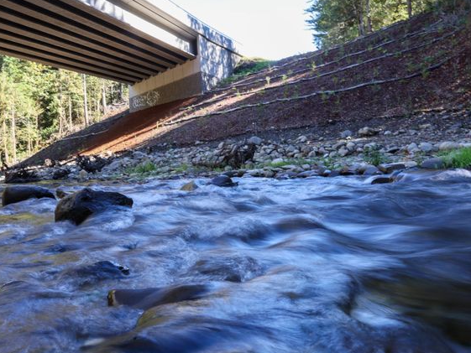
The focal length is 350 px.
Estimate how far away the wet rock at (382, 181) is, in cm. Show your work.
Edge pixels: (371, 181), (394, 180)
Physical size ≈ 32.2 cm
Size in the image = sqrt((394 - 371)^2 + (181 - 180)^2) = 23 px
Distance = focal length * physical size / size in the image = 350 * 32.2 / 23 = 490.0 cm
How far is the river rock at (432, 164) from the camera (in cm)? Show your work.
Edge pixels: (420, 163), (444, 163)
Physical size ≈ 34.1 cm
Size in the image = 444 - 420 = 24 px
Distance = focal length * physical size / size in the image = 350 * 34.1 / 24 = 497.3 cm
